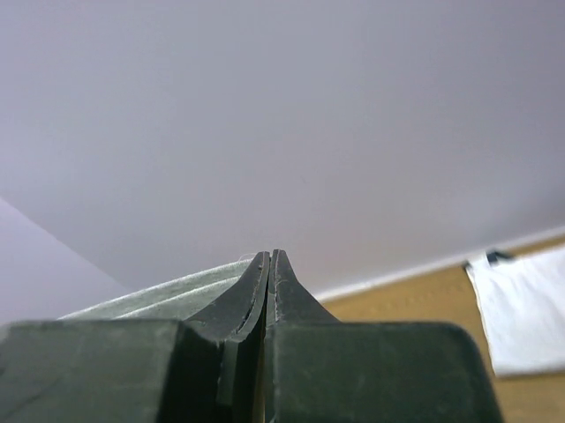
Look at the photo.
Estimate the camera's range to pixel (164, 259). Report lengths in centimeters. About 88.3 centimeters.
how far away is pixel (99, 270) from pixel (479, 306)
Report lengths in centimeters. About 91.4 centimeters apart.
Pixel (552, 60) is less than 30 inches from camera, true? Yes.
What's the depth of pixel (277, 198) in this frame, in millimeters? 718 millimeters.
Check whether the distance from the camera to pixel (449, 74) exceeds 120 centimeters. No.
